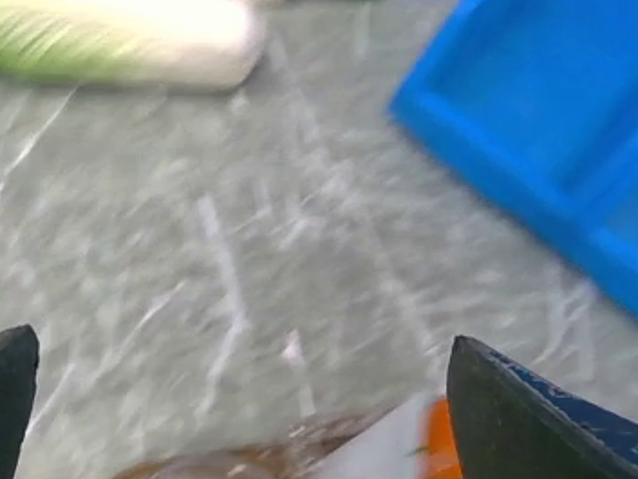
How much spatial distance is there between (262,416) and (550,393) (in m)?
0.346

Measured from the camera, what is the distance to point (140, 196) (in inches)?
19.00

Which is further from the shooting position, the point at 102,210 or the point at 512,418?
the point at 102,210

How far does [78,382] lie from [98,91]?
0.215m

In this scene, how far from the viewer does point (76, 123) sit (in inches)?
19.47

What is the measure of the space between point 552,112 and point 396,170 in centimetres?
15.4

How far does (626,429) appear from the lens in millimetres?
96

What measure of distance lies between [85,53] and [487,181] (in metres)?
0.293

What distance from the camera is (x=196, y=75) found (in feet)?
1.632

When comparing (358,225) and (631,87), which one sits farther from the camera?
(631,87)

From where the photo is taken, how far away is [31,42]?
0.452 meters

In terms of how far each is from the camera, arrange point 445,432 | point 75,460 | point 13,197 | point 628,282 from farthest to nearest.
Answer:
point 628,282
point 13,197
point 75,460
point 445,432

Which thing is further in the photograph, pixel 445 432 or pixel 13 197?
pixel 13 197

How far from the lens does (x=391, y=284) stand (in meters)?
0.501

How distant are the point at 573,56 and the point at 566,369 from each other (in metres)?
0.283

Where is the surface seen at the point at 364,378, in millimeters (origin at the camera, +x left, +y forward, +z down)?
(-29, 466, 92)

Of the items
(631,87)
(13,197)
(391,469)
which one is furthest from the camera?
(631,87)

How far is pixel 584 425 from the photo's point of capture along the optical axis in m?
0.096

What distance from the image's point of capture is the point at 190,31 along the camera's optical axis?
0.475m

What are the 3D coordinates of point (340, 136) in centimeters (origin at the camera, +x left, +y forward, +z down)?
(-1.6, 54.3, -7.8)

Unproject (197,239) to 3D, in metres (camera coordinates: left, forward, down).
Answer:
(0.083, 0.479, 0.000)

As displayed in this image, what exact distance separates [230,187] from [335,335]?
0.128m

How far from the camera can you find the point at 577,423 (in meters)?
0.097
